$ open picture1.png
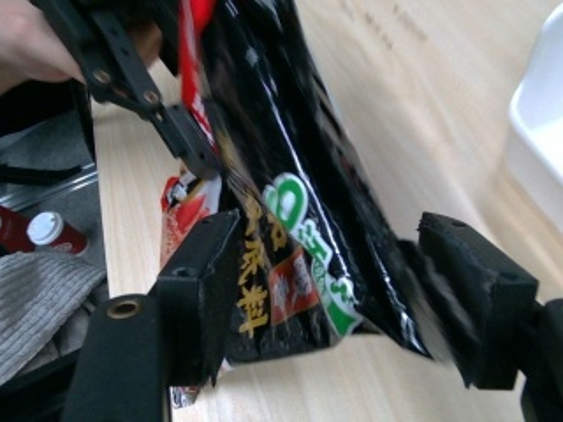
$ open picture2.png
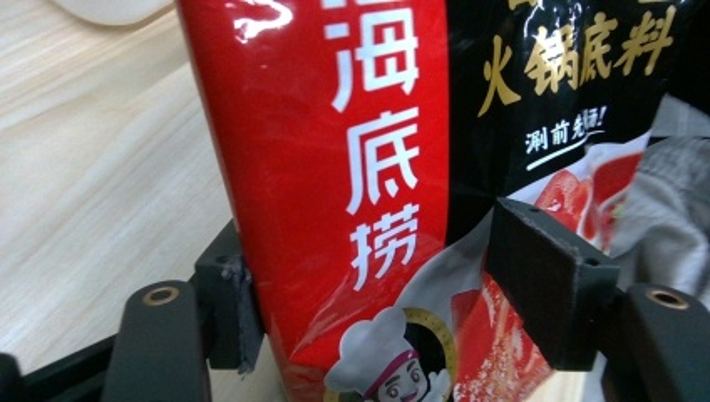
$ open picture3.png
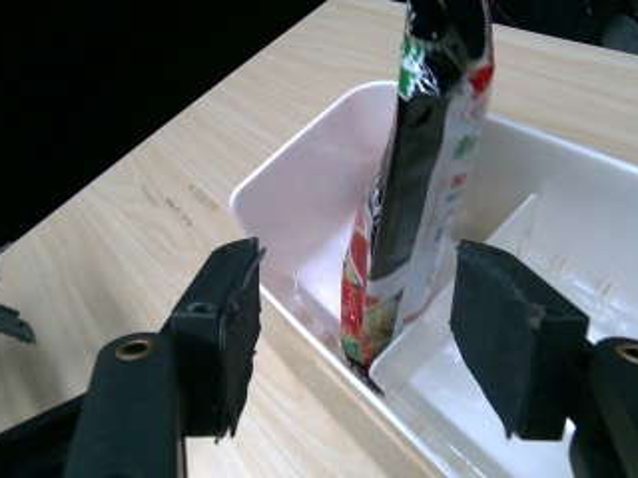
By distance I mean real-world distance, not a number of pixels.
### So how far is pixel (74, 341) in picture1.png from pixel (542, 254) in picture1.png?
Approximately 31.3 centimeters.

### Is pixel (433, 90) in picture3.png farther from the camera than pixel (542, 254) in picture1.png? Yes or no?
No.

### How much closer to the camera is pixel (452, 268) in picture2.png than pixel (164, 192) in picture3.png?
33.3 centimeters.

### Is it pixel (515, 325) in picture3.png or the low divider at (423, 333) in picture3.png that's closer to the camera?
Pixel (515, 325) in picture3.png.

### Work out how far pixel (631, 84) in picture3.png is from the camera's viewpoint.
Approximately 32.6 centimeters.

